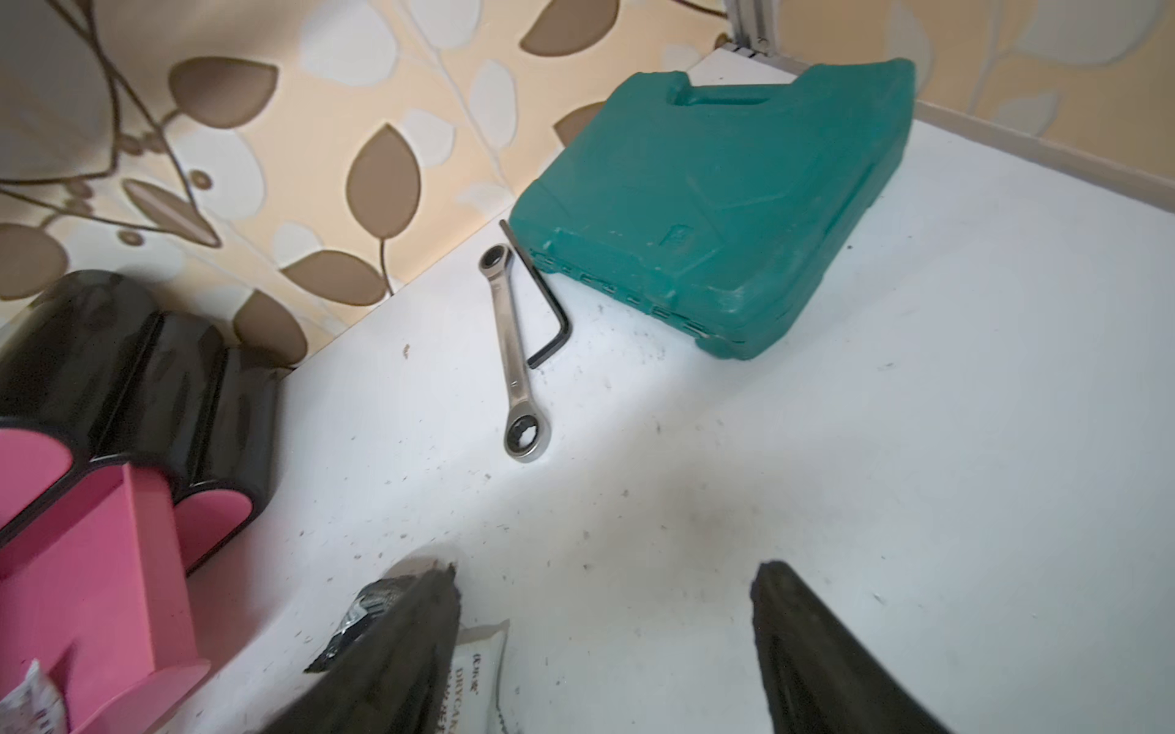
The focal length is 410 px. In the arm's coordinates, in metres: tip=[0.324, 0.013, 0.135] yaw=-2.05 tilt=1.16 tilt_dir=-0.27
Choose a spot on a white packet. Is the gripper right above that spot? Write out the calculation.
White packet: at (479, 656)
Where the gripper would land: (724, 645)
Error right in the image ~ -0.136 m
Error up in the image ~ -0.002 m
Image right, in the arm's axes = (cos(yaw), sin(yaw)) = (cos(-2.05), sin(-2.05)) = (-0.461, -0.887)
Image up, in the arm's axes = (-sin(yaw), cos(yaw)) = (0.887, -0.461)
Move = error right * image right + error up * image up = -0.136 * (-0.461, -0.887) + (-0.002) * (0.887, -0.461) = (0.061, 0.122) m
Target = tip + move = (0.324, 0.013) + (0.061, 0.122) = (0.385, 0.135) m
Length of the move = sqrt(0.061**2 + 0.122**2) = 0.136 m
Lined up (within 0.02 m)? 0.136 >= 0.02, so no
